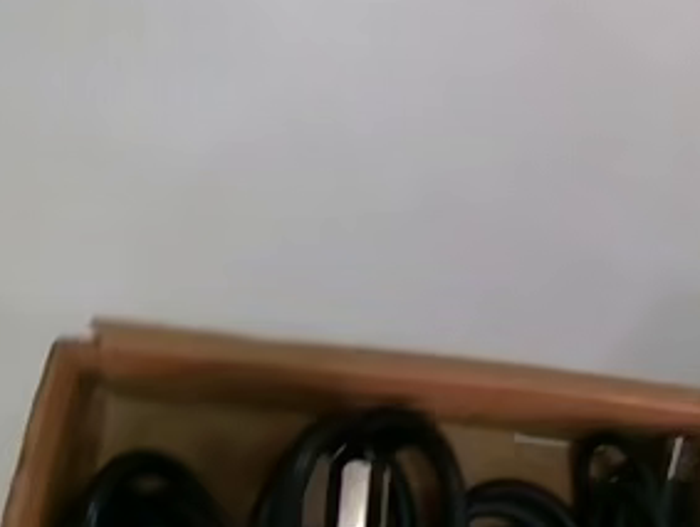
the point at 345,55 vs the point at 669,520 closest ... The point at 669,520
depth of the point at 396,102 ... 315 millimeters
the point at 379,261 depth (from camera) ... 297 millimeters
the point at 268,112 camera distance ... 306 millimeters
